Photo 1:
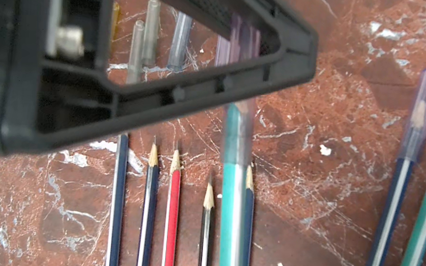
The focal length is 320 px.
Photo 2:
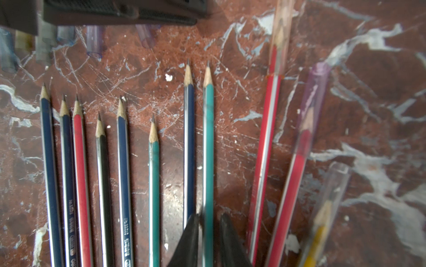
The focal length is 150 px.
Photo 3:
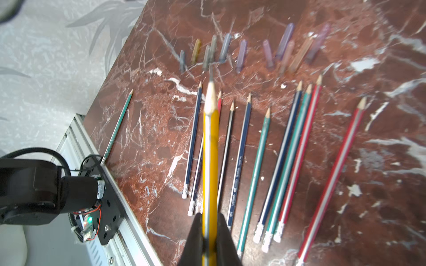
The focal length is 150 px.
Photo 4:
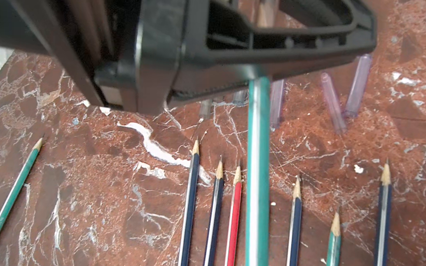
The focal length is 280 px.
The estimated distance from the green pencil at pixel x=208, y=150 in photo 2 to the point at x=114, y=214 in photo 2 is 4 in.
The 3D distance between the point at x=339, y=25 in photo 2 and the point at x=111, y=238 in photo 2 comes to 8 in.
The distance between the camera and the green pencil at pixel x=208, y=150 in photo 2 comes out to 4 in.
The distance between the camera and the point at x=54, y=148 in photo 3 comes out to 20 in.
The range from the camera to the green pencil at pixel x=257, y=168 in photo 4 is 3 in.
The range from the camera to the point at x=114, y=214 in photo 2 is 5 in.
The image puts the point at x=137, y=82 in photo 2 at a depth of 5 in.
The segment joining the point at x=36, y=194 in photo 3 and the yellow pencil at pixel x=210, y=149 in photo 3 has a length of 12 in.
